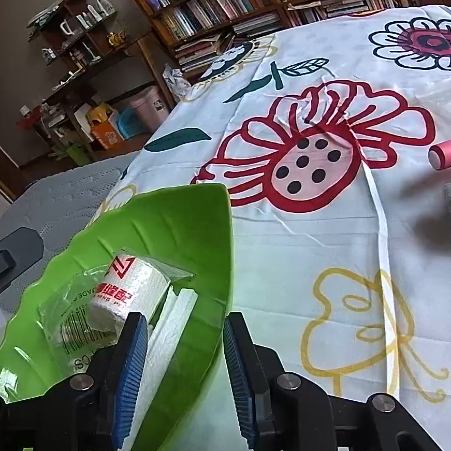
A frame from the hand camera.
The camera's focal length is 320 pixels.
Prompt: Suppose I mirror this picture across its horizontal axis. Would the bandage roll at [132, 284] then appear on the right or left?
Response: left

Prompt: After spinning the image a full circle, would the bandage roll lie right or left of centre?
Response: left

